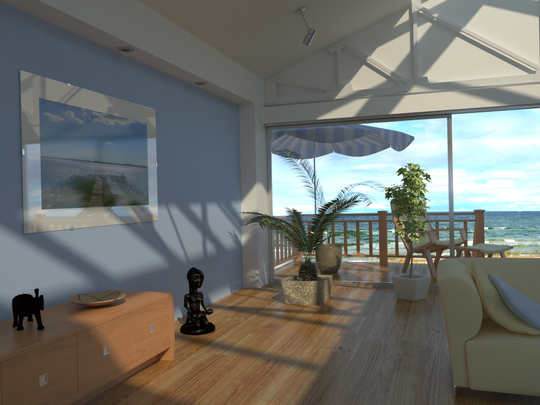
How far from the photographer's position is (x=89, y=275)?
337 centimetres

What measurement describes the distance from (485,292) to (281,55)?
386 cm

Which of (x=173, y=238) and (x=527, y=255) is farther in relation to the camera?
(x=527, y=255)

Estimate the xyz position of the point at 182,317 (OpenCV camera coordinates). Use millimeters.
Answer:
(-799, 1055, 4550)

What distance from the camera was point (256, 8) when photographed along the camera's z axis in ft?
14.4

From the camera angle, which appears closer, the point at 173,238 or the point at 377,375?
the point at 377,375

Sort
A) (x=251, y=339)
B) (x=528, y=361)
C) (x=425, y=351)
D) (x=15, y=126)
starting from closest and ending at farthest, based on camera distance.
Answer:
(x=528, y=361) → (x=15, y=126) → (x=425, y=351) → (x=251, y=339)

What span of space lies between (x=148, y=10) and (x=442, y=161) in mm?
3562

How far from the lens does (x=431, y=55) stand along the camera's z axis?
559cm

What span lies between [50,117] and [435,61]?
4.23 meters

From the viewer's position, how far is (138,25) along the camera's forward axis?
3620 millimetres

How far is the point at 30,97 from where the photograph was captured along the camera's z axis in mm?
2895

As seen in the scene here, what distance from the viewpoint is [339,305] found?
4884 millimetres

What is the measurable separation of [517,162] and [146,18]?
9997 mm

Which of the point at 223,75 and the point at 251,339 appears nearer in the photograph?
the point at 251,339

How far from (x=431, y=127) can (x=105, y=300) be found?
4.10m

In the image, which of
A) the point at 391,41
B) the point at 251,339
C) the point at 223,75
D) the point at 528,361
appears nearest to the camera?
the point at 528,361

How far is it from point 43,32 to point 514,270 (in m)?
3.27

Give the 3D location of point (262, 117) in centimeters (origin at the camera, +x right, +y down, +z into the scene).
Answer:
(-9, -106, 613)

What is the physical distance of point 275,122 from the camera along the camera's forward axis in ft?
20.0

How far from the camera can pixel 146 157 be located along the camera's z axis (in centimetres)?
402

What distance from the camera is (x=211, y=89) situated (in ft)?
16.6

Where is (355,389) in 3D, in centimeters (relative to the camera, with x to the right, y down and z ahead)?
(48, 105, 279)
